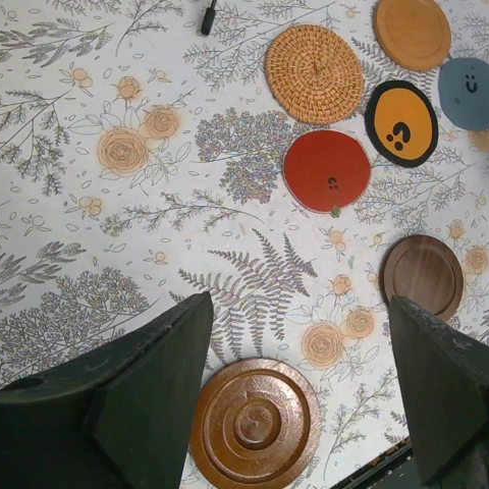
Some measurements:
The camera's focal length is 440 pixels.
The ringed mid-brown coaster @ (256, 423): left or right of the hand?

left

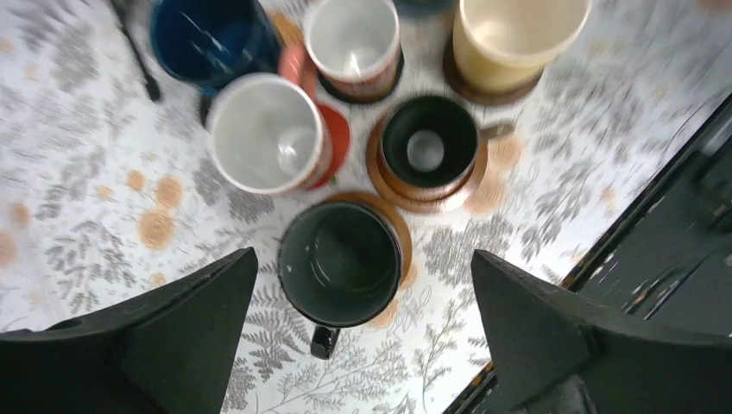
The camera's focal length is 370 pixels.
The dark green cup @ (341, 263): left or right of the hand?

left

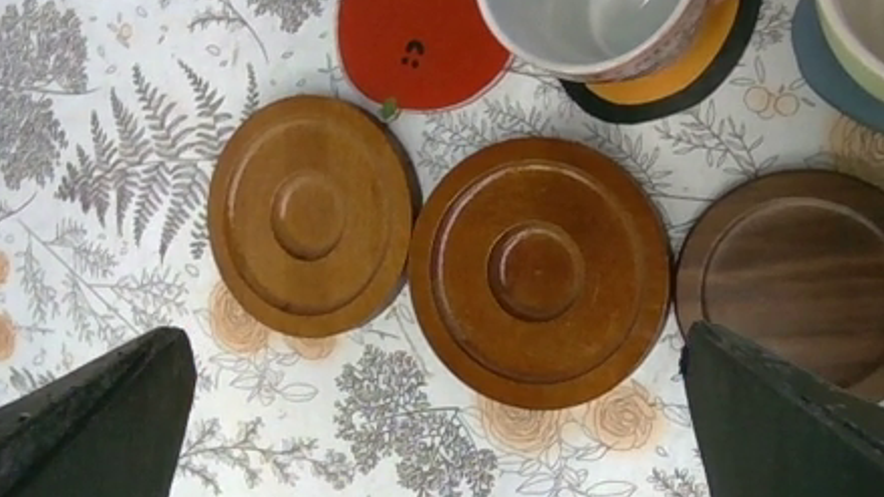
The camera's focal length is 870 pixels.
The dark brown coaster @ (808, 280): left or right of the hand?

right

